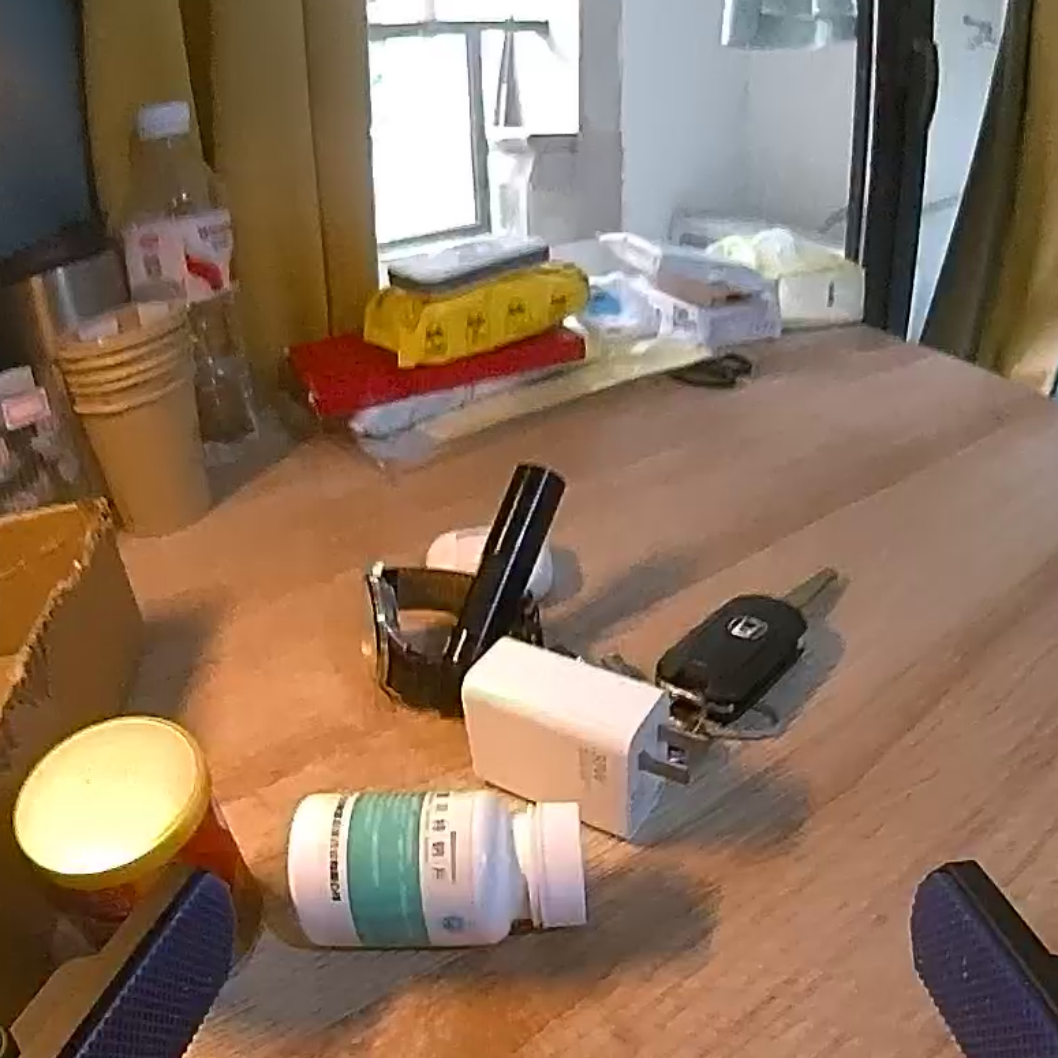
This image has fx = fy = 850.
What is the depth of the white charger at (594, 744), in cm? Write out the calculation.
Actual size: about 6.9 cm
Opposite edges: (464, 687), (681, 782)
Apparent size = sqrt((681 - 464)^2 + (782 - 687)^2) = 237 px
Distance = focal length * actual size / apparent size = 850 * 6.9 / 237 = 24.7 cm
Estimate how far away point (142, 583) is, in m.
0.380
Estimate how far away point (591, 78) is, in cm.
198.7
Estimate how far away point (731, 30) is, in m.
1.540
